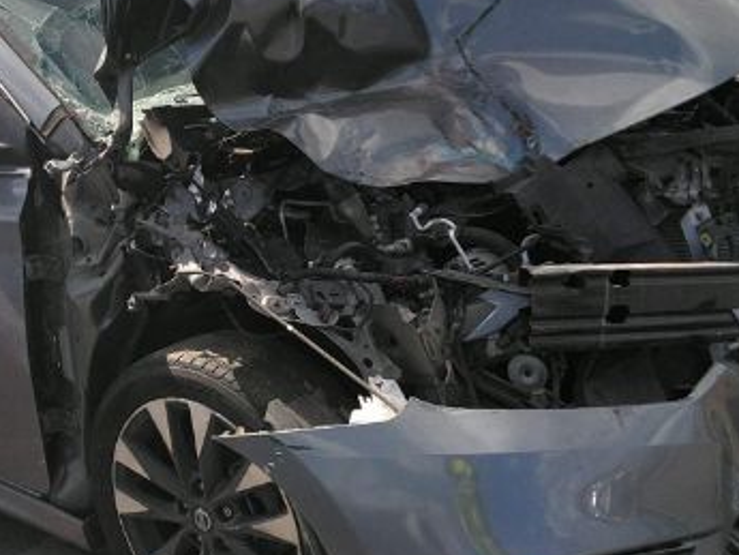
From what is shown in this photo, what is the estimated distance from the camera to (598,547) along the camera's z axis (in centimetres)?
243

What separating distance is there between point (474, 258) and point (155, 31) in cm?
92

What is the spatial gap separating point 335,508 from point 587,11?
1.39 meters

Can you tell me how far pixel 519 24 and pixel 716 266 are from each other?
784 millimetres

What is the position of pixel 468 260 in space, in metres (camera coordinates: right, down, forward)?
(0.20, -0.04, 2.82)

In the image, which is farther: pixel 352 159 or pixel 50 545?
pixel 50 545

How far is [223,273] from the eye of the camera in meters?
2.86

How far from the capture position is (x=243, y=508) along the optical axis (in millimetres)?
2893

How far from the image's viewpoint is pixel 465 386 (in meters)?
2.69

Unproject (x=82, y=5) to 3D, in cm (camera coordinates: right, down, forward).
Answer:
(-76, -73, 348)

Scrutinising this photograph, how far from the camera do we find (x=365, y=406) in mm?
2653

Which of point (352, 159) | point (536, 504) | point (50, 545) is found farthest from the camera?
point (50, 545)

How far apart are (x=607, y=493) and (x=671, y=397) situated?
419mm

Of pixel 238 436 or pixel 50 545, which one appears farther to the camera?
pixel 50 545

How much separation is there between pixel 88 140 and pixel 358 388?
895 millimetres

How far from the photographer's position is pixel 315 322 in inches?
107

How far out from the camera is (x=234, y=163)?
10.4 ft

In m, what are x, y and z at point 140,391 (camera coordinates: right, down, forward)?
(-0.52, 0.26, 2.99)

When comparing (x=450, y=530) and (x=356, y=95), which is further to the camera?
(x=356, y=95)

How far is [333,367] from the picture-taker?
2855 millimetres

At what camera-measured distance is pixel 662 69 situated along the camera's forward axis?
10.1 ft

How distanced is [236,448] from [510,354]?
1.94 feet

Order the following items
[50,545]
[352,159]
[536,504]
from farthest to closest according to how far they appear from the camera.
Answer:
[50,545]
[352,159]
[536,504]
